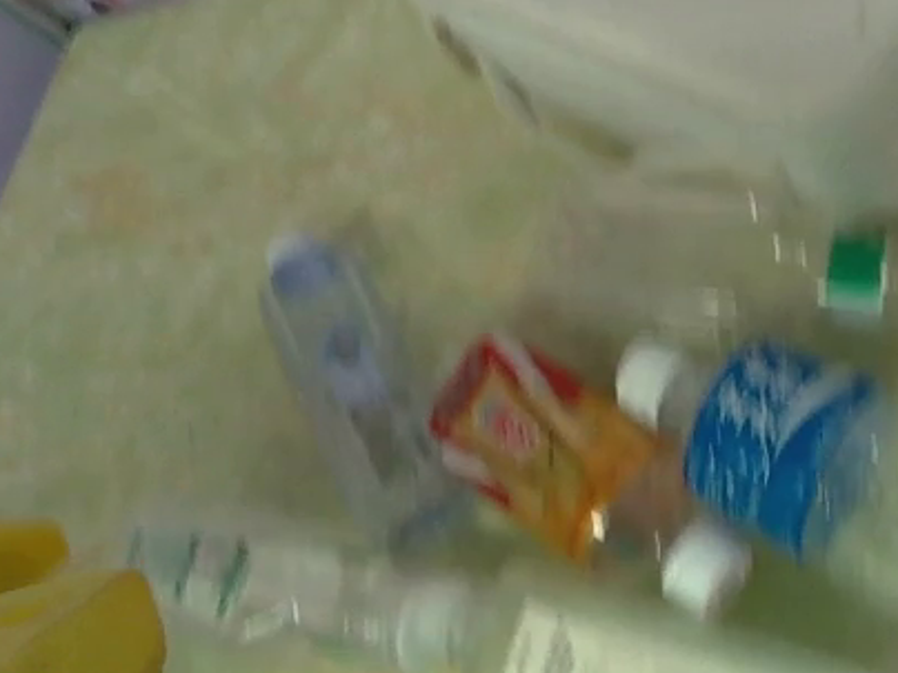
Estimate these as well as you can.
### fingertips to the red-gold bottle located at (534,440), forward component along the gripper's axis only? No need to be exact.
~0.19 meters.

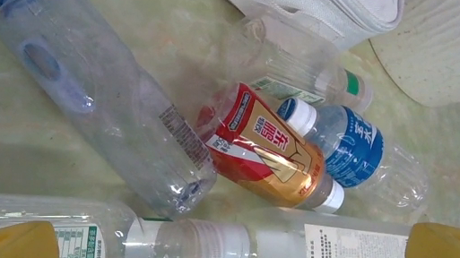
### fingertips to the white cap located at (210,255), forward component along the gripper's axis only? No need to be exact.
~0.07 meters.

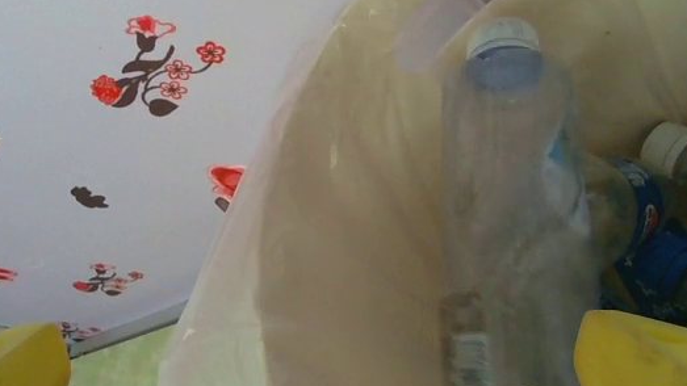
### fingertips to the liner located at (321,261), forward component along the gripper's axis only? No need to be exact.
~0.09 meters.

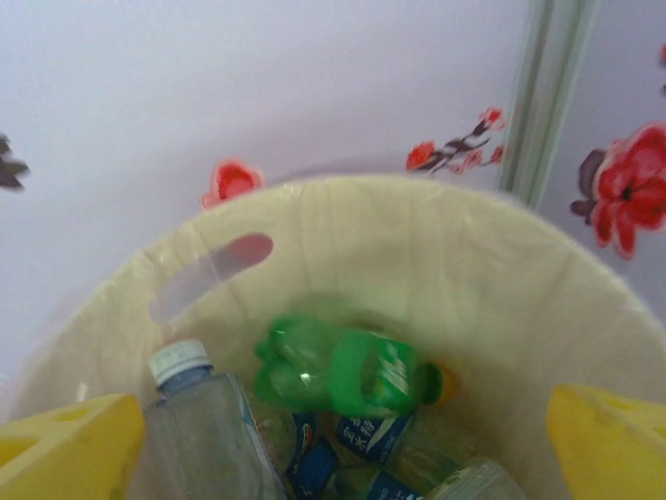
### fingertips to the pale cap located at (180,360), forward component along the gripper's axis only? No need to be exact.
~0.12 meters.

